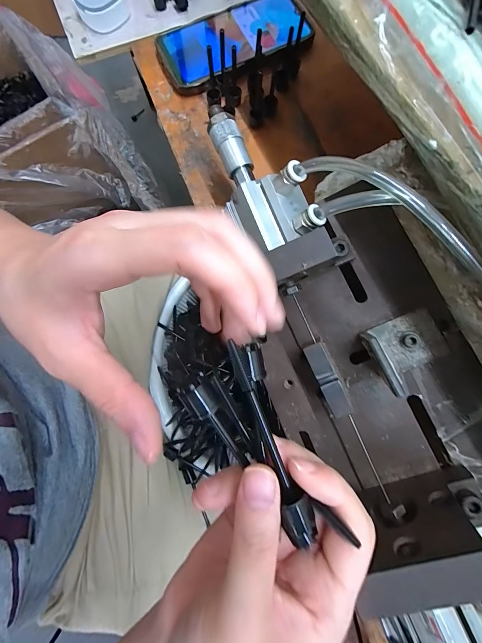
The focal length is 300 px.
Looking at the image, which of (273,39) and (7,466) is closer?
(7,466)

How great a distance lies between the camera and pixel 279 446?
0.15 m

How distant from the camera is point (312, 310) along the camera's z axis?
242mm

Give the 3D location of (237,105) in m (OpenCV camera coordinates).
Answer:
(-0.004, -0.232, 0.280)

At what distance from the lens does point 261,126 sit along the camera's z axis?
0.28 meters

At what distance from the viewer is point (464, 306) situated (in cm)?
22.9

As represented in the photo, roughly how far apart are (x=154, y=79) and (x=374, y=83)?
25.8 centimetres

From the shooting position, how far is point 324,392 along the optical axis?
0.711 ft

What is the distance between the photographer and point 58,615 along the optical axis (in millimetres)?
397

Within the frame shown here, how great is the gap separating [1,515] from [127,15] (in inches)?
18.60

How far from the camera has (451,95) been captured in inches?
5.10

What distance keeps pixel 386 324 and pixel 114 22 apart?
42.4 centimetres

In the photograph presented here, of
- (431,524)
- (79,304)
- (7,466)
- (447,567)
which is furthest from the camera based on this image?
(7,466)

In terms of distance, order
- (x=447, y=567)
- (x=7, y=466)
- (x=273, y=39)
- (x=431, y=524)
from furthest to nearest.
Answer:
(x=273, y=39) → (x=7, y=466) → (x=431, y=524) → (x=447, y=567)

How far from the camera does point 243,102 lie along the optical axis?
0.29 meters

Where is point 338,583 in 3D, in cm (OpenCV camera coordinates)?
(4.1, 10.7, 15.2)

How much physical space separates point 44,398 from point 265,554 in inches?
10.08

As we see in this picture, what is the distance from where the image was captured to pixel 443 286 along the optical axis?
23.2cm

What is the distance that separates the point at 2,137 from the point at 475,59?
78.8 centimetres

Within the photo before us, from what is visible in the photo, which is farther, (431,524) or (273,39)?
(273,39)

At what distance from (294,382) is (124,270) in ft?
0.59

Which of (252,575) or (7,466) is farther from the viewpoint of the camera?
(7,466)

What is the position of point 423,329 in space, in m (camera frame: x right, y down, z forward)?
(0.128, 0.000, 0.220)
